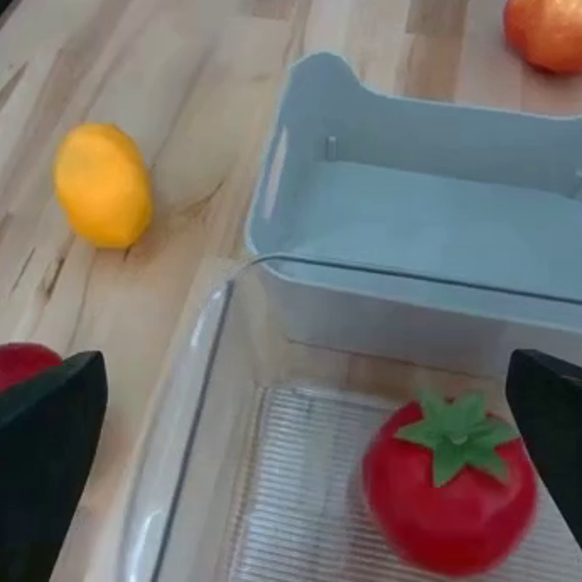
What's the approach-axis offset to the red tomato near (451, 479) from the fingertips? Tell me briefly.
6.7 cm forward.

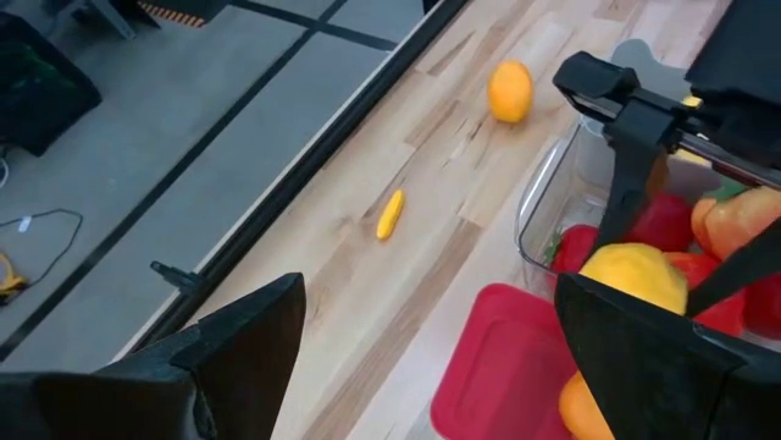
What's the approach-axis offset to the orange-red pepper near (738, 220) from the fingertips? Tell me briefly.
15.7 cm forward.

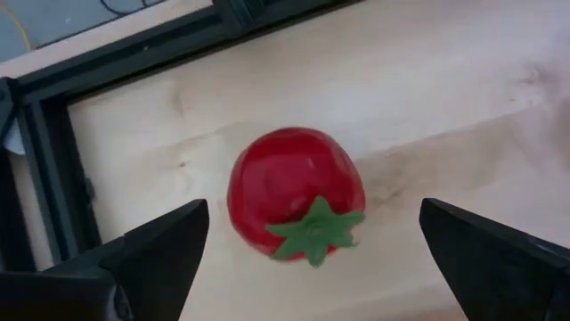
What's the approach-axis offset to the black frame rail near (53, 160) from the fingertips? Tell me briefly.
8.2 cm forward.

